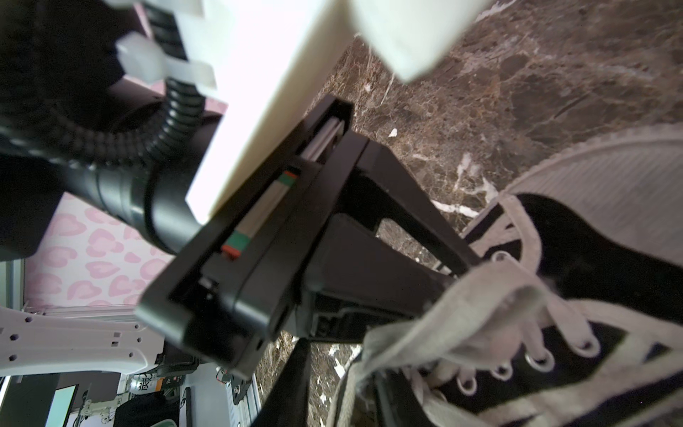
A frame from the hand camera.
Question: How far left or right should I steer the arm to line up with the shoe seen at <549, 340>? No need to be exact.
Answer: Right: 8cm

